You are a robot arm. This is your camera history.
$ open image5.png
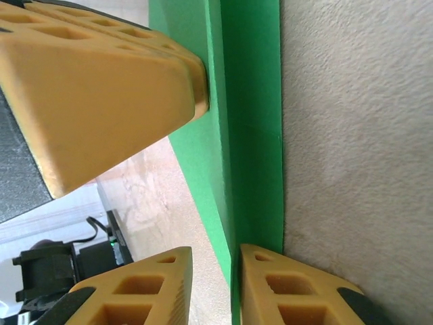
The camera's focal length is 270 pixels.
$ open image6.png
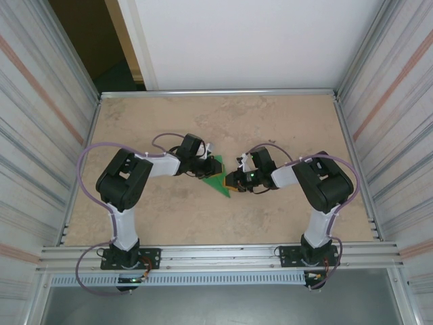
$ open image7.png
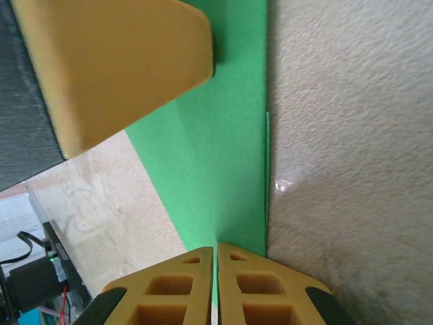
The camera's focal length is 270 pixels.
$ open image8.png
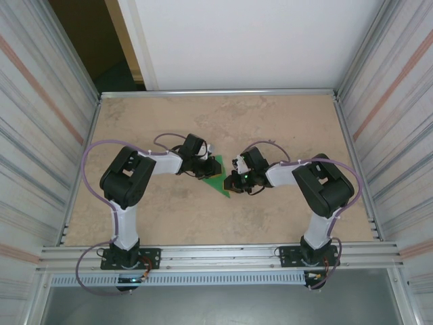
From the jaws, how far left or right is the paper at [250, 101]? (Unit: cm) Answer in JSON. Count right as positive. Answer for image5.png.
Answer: {"right_cm": 1.0}
